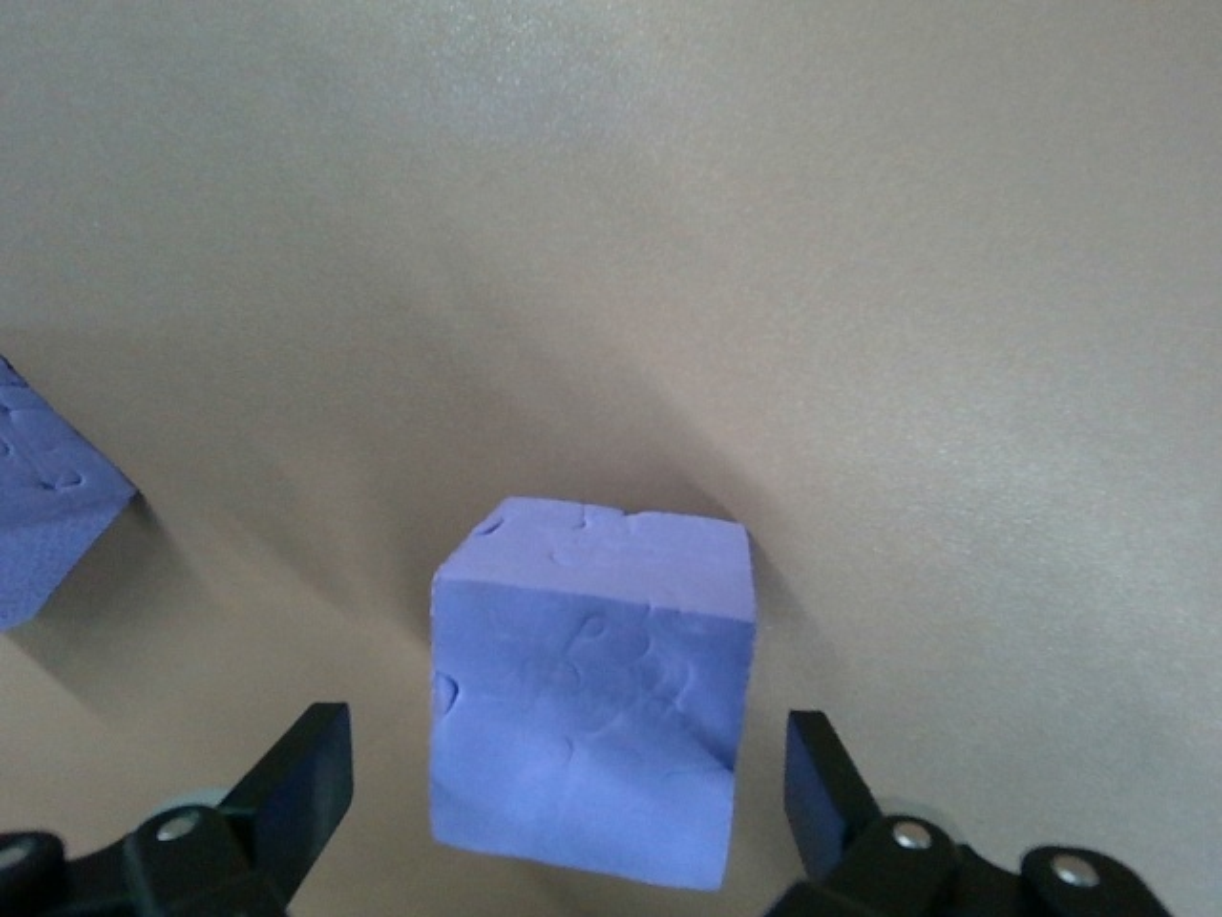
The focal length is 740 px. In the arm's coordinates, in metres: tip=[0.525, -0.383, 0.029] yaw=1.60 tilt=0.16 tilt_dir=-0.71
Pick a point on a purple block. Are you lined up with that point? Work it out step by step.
Purple block: at (590, 698)
Where the gripper would land: (570, 746)
Offset right in the picture ≈ 0.009 m
Offset up in the picture ≈ 0.026 m
Picture right, in the arm's axes = (cos(yaw), sin(yaw)) = (cos(1.60), sin(1.60)) = (-0.029, 1.000)
Picture up, in the arm's axes = (-sin(yaw), cos(yaw)) = (-1.000, -0.029)
Move = offset right × picture right + offset up × picture up = 0.009 × (-0.029, 1.000) + 0.026 × (-1.000, -0.029) = (-0.026, 0.008) m
New position = tip + move = (0.525, -0.383) + (-0.026, 0.008) = (0.499, -0.375) m
Distance to move = √((-0.026)² + 0.008²) = 0.027 m
Lined up (within 0.02 m)? 0.027 ≥ 0.02, so no
